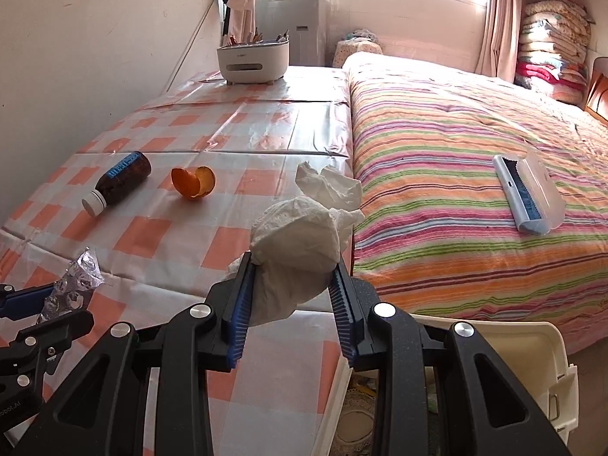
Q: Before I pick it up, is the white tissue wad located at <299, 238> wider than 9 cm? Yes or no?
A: no
